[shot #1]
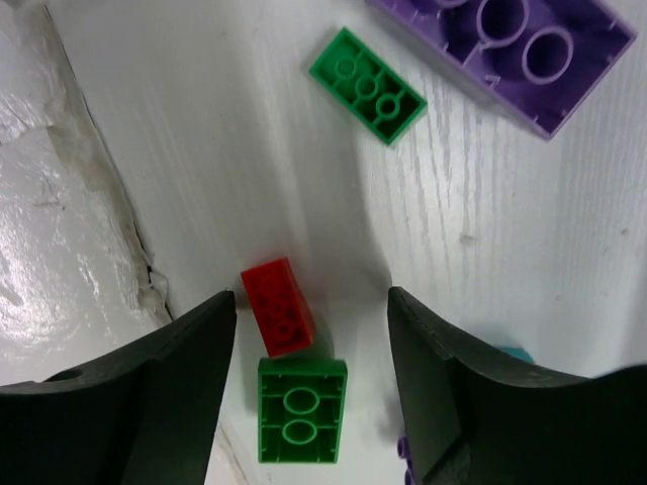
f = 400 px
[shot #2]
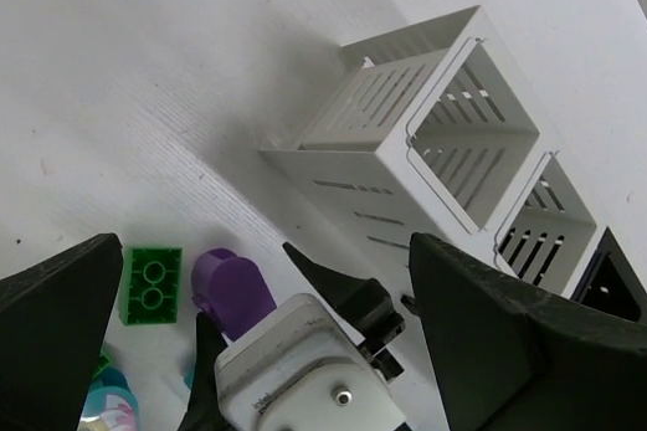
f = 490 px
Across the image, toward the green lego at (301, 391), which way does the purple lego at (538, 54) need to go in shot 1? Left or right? Left.
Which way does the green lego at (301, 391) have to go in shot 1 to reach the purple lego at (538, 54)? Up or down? Up.
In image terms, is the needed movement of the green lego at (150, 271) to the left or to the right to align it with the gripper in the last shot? Right.
